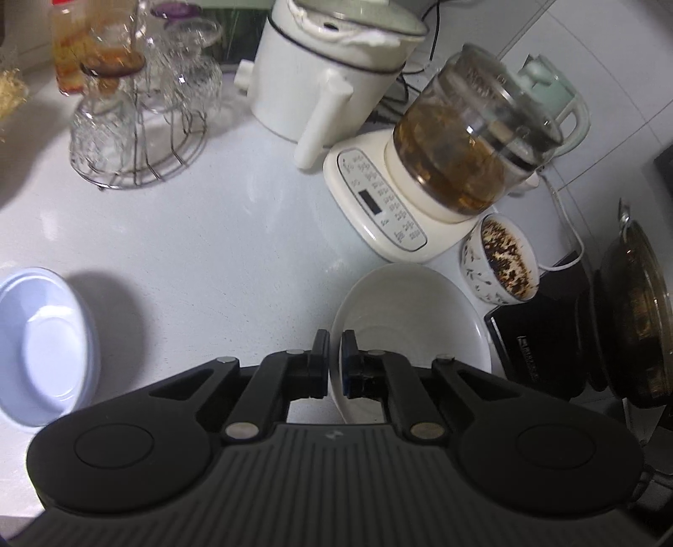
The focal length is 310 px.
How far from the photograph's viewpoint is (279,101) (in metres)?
0.324

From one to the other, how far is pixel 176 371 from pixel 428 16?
2.472 feet

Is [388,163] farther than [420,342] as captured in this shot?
Yes

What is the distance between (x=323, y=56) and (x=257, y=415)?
306 mm

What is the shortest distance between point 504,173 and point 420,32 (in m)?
0.173

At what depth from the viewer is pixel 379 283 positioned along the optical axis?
18.9cm

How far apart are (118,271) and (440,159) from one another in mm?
336

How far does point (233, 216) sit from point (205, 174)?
2.41 inches

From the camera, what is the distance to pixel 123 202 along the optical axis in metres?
0.260

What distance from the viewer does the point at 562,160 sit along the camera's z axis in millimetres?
647

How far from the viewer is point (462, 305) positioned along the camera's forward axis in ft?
0.634

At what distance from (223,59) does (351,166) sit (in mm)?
255

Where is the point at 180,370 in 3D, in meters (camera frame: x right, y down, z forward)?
(-0.129, 0.087, 0.227)

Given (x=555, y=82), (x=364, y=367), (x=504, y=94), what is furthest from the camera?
(x=555, y=82)

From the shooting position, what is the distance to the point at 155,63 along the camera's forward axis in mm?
198

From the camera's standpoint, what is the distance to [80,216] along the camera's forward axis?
0.234 metres

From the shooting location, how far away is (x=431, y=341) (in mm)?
203

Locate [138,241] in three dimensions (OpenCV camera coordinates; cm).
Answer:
(-18.5, -2.1, 25.3)

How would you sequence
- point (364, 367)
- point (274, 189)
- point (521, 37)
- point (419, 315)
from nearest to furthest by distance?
point (364, 367)
point (419, 315)
point (274, 189)
point (521, 37)

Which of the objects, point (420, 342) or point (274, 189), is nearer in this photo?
point (420, 342)

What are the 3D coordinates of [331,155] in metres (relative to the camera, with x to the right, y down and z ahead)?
(-0.006, -0.122, 0.341)

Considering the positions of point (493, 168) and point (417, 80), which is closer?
point (493, 168)

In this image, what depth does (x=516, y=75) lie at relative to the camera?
0.800 ft
